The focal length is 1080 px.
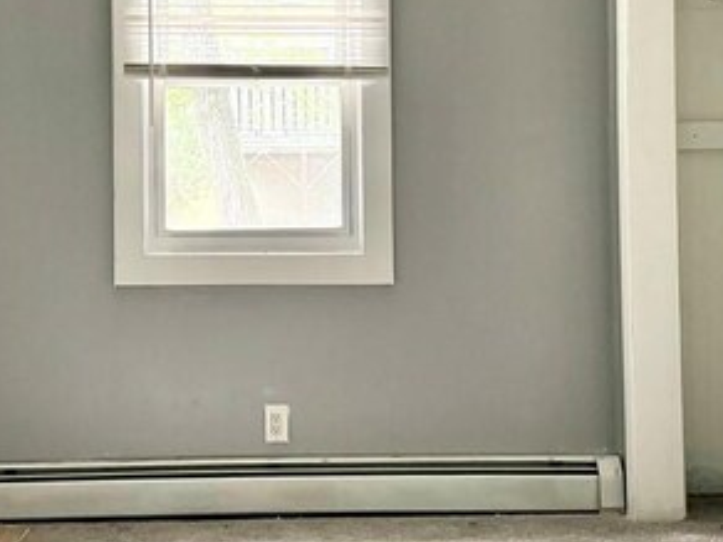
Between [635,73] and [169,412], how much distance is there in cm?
173

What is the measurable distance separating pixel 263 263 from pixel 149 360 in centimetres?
46

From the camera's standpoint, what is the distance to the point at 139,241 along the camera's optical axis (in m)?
3.25

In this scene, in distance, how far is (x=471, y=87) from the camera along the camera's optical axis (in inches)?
133

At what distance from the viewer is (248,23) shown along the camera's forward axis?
3259mm

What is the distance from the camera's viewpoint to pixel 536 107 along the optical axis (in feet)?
11.1

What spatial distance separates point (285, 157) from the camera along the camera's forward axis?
10.9 ft

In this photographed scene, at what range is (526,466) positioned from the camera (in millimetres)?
3396

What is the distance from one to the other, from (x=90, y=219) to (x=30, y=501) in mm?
861

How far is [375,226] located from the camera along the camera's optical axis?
3336 millimetres

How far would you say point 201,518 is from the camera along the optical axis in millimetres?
3272

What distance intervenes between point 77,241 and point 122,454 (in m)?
0.66

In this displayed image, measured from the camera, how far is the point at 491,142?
338 centimetres

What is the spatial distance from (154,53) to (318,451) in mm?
1321

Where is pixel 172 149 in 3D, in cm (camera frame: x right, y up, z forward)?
(-59, 38, 329)

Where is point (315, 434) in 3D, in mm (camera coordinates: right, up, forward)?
(-145, -499, 3371)

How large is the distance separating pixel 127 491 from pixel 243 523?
366 mm

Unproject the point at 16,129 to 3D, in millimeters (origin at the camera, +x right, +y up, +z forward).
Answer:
(-1054, 430, 3203)
